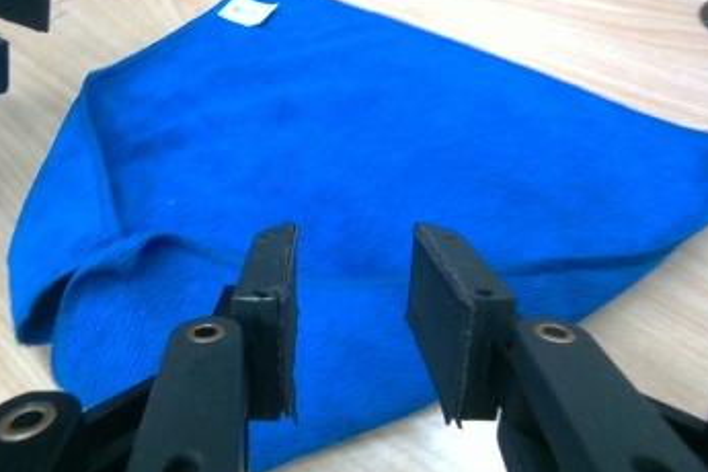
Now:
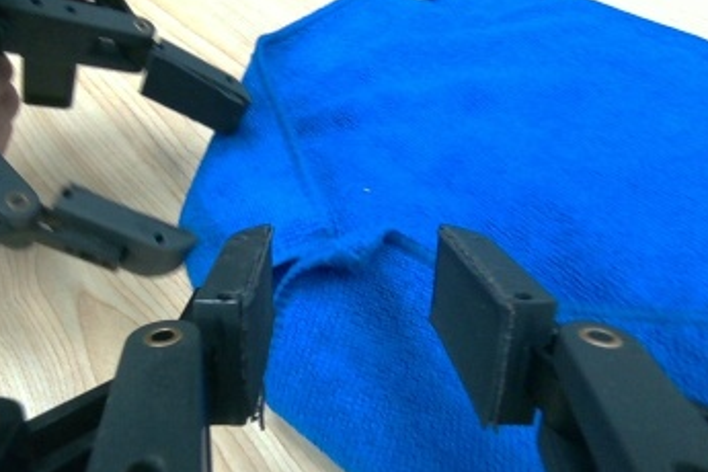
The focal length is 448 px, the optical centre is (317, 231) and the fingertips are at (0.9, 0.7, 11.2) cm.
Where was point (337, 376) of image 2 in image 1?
[119, 363]
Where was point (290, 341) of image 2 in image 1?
[78, 339]
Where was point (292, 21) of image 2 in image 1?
[128, 55]
